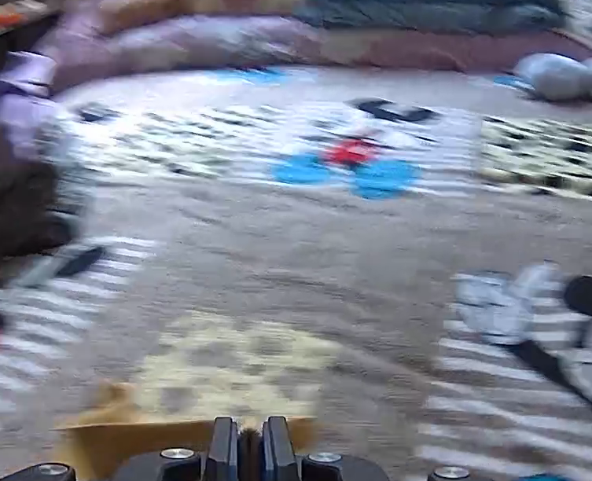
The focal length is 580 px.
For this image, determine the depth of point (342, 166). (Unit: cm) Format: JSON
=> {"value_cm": 73.9}
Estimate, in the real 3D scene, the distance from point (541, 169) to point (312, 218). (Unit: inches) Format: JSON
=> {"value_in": 11.8}
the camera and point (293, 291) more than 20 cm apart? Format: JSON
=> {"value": true}
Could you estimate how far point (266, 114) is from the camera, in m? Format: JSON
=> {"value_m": 0.956}
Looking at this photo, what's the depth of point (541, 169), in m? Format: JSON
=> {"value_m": 0.679}
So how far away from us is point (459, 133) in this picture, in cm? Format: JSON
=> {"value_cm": 80.7}
